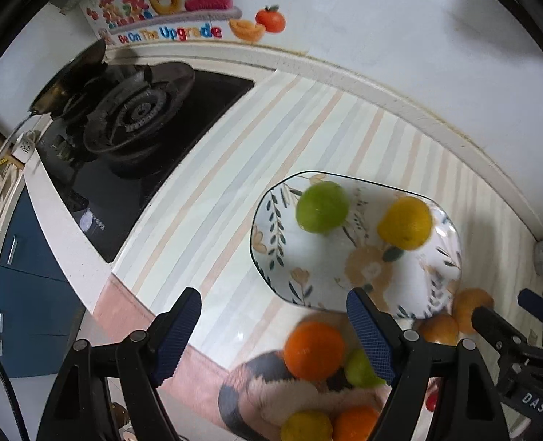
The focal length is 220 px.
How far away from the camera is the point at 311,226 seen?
0.227 meters

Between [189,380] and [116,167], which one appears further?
[116,167]

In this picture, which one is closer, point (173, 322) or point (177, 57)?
point (173, 322)

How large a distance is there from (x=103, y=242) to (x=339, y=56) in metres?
0.489

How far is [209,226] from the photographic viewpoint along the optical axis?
275mm

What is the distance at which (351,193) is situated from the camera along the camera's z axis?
0.861ft

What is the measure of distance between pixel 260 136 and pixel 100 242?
298 mm

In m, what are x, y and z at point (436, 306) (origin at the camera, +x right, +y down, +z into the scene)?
(0.200, 0.102, 0.201)

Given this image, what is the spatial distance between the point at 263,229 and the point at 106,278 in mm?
249

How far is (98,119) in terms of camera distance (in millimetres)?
316

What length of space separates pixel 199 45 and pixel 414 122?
1.603ft

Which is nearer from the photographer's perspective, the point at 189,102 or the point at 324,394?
the point at 324,394

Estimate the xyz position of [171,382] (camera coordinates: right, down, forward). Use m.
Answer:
(-0.130, 0.207, 0.209)

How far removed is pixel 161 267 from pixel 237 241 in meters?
0.108

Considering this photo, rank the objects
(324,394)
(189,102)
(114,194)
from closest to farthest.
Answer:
(324,394)
(114,194)
(189,102)

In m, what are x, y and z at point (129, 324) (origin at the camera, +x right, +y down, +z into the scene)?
(-0.195, 0.140, 0.236)

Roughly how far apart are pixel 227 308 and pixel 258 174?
17.6 centimetres

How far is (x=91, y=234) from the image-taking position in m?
0.278

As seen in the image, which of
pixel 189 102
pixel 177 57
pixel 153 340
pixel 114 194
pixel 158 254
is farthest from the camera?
pixel 177 57

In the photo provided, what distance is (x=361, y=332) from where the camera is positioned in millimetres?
89

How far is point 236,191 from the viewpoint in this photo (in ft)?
0.948

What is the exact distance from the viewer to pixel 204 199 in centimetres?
28.8

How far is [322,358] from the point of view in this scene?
0.581 ft
